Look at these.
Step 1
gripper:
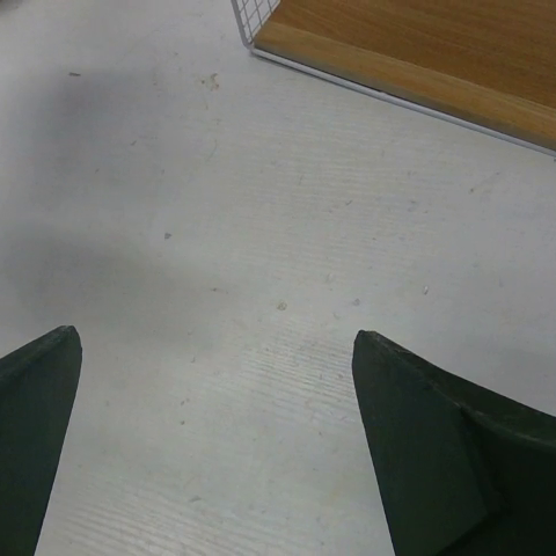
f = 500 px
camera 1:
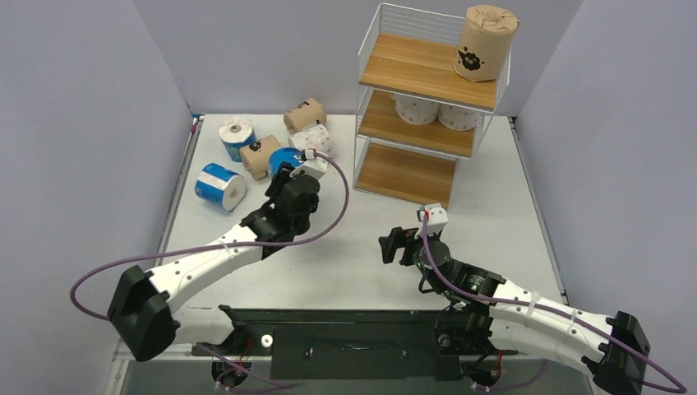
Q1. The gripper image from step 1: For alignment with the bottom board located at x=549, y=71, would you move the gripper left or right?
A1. Right

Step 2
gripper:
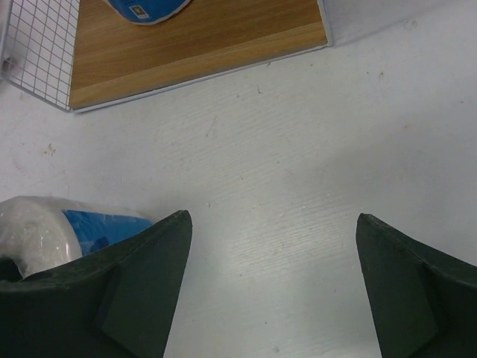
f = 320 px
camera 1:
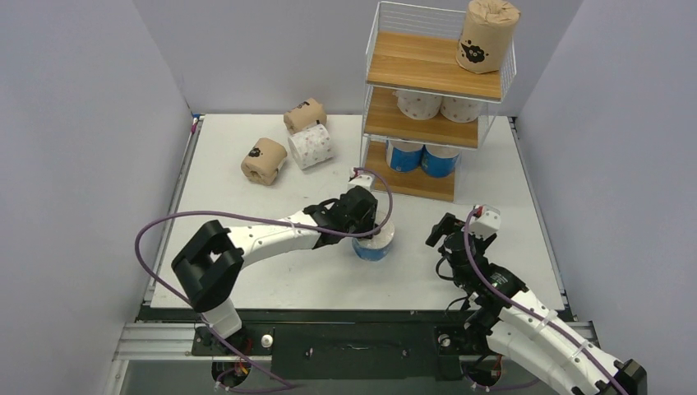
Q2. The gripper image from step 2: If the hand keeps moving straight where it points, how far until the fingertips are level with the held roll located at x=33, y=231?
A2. 1in

